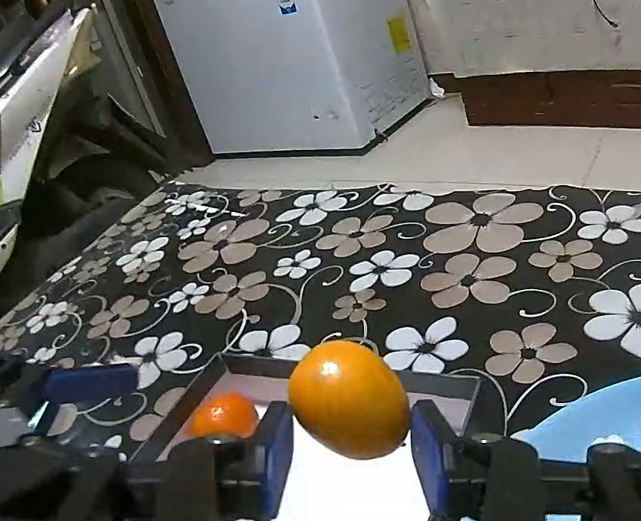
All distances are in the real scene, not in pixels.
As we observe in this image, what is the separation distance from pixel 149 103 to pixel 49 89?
1270 millimetres

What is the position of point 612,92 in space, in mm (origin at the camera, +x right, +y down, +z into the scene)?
(856, -506, 1474)

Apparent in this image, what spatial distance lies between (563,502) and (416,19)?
7.438 feet

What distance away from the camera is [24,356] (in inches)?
20.91

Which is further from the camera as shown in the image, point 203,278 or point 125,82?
point 125,82

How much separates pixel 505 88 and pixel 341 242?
55.98 inches

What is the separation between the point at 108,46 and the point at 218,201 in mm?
1906

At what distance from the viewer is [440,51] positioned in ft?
7.02

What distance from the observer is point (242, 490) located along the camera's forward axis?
90 millimetres

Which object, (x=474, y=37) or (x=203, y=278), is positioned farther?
(x=474, y=37)

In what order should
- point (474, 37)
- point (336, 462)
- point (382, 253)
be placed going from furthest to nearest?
point (474, 37), point (382, 253), point (336, 462)

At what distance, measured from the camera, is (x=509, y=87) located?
1.69m

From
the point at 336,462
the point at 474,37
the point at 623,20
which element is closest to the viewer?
the point at 336,462

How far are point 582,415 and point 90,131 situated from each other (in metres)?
1.37

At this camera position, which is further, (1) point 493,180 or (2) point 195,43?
(2) point 195,43

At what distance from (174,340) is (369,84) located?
1.62 metres

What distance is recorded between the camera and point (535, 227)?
0.44 meters

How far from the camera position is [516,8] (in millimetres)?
1499

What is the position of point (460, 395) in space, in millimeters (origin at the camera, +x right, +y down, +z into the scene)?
(69, 67, 272)

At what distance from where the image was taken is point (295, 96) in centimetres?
194.7

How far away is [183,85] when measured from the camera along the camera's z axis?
2.25m

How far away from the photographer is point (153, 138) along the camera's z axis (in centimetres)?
145.9

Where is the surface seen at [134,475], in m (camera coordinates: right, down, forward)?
(-0.031, 0.035, 0.086)
